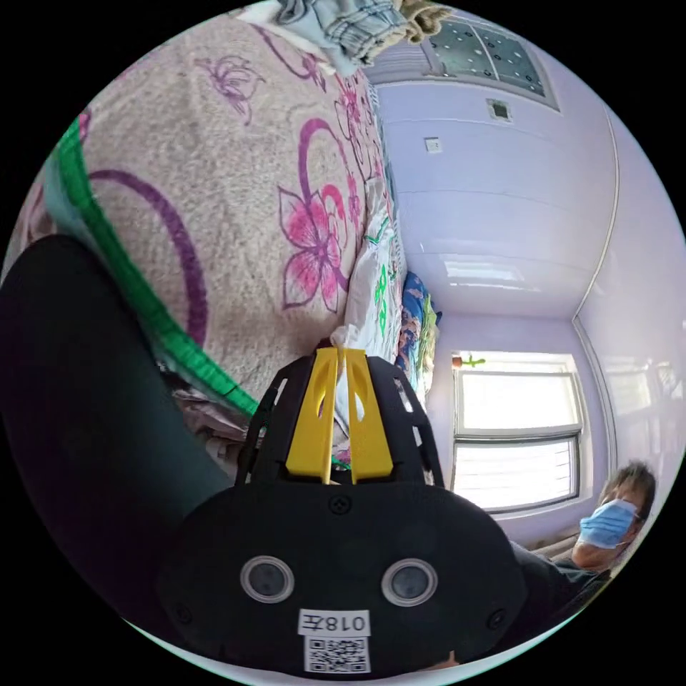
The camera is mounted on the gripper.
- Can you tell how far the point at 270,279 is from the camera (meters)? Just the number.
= 0.135
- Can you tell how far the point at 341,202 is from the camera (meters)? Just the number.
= 0.245
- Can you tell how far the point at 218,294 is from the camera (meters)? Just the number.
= 0.103
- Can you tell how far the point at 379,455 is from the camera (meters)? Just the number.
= 0.066
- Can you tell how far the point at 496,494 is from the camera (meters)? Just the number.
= 1.130
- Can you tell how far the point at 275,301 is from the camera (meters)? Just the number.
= 0.145
